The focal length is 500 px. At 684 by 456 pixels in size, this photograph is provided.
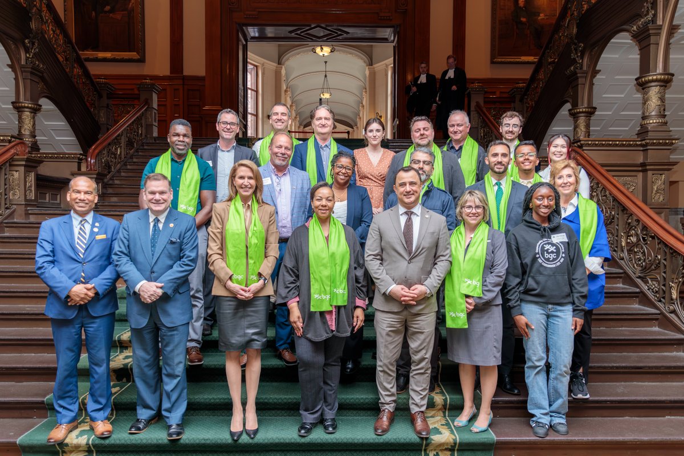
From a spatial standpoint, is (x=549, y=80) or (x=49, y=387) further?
(x=549, y=80)

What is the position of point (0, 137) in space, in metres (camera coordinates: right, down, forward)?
(-4.02, -1.07, 5.90)

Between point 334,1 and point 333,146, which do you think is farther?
point 334,1

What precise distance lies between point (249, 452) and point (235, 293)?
3.46 feet

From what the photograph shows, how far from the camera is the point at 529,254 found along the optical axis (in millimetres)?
3248

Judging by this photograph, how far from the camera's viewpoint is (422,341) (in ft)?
10.5

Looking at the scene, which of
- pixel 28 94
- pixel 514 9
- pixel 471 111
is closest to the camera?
pixel 28 94

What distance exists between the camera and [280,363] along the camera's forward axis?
148 inches

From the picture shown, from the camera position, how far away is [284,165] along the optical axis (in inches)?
143

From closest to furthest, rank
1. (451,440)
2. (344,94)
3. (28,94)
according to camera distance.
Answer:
(451,440) → (28,94) → (344,94)

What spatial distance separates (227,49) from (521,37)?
6243 mm

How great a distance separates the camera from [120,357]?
3.87 meters

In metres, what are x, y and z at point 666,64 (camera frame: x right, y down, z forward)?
(3.52, -1.78, 5.45)

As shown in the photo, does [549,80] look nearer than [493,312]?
No

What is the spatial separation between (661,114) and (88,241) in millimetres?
5734

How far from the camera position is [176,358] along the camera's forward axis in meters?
3.16

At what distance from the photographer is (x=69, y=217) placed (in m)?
3.17

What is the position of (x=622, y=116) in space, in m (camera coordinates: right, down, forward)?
(4.59, -1.82, 8.20)

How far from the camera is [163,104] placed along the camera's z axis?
10.8 m

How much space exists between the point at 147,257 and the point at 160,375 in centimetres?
94

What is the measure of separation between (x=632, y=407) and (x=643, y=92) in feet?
12.0

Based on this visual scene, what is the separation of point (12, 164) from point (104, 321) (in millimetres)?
3664

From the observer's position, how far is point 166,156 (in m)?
3.76
